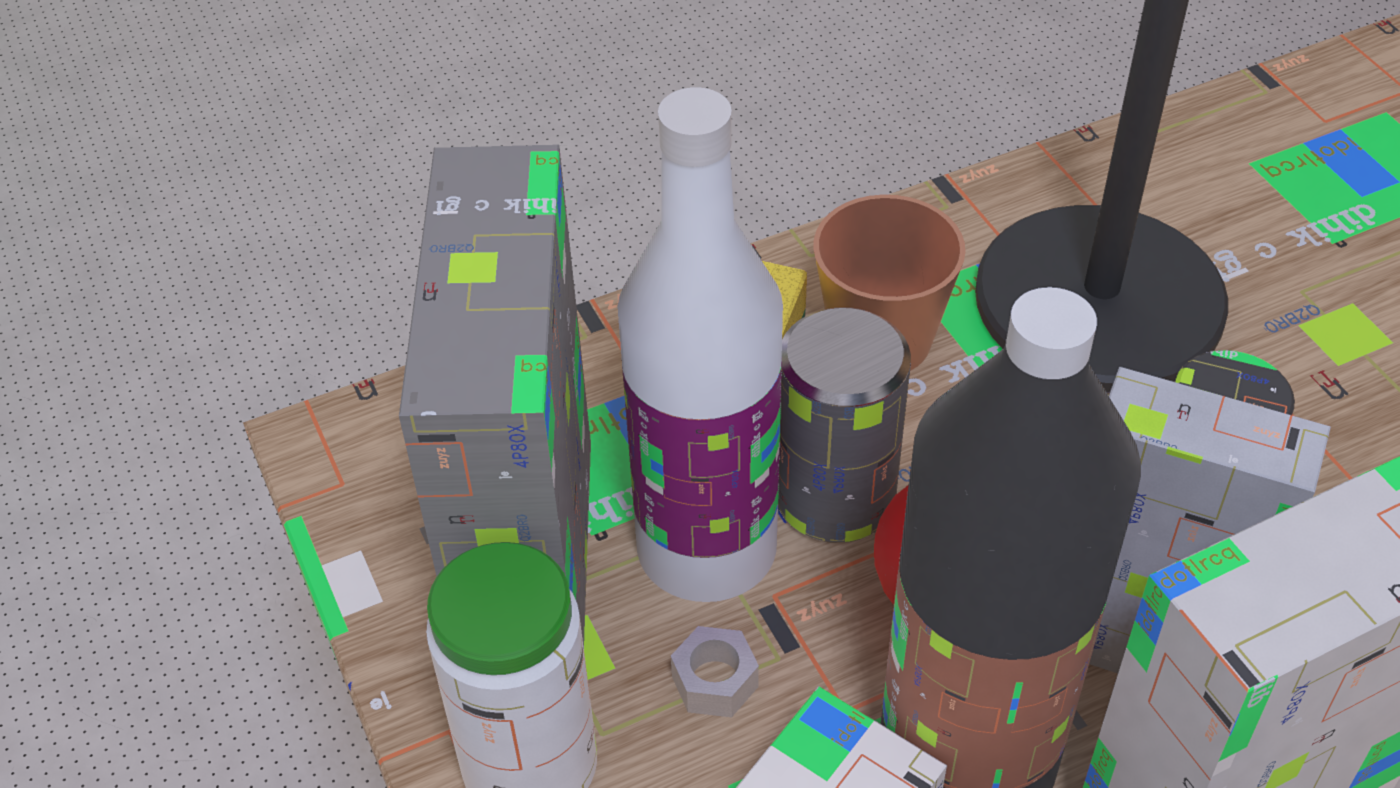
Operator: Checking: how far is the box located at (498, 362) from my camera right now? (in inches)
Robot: 28.3
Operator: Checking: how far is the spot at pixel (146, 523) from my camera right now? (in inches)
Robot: 70.8
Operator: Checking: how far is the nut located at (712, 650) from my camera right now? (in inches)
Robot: 34.4
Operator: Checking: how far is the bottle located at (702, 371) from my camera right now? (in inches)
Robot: 30.2
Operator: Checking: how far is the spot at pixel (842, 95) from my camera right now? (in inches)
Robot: 87.8
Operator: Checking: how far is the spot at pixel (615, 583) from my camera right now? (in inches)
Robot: 36.0
